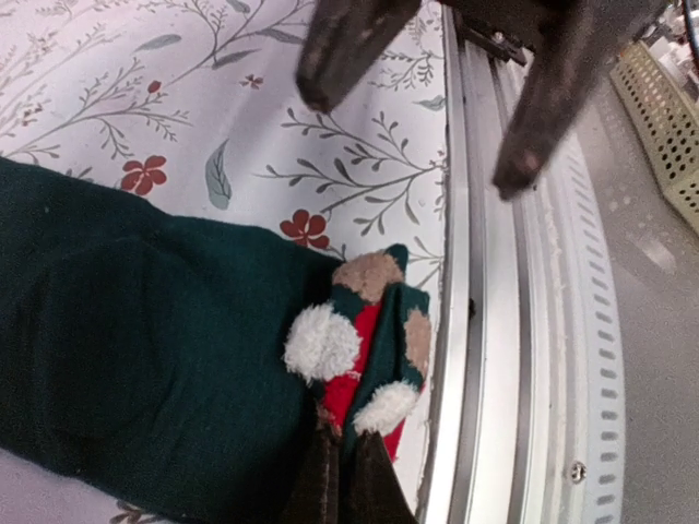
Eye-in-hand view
- Please determine how far apart the surface at (24, 330) and the surface at (114, 268) are. I need it in centimetres.
- 3.1 cm
- How far away from the viewer does the surface at (24, 330) sit? I need it in centimetres.
- 7.0 cm
- From where this photo was taken, how far away is the surface at (246, 261)? I need it in centimetres.
- 10.5 cm
- Could you check if the surface at (425, 373) is closer to the camera than 6 cm?
- No
- Judge whether the surface at (243, 187) lies more than 20 cm away from the camera.
- No
- Length of the straight line joining the surface at (364, 430) and the surface at (246, 261)? I need it in centimetres.
- 5.7 cm
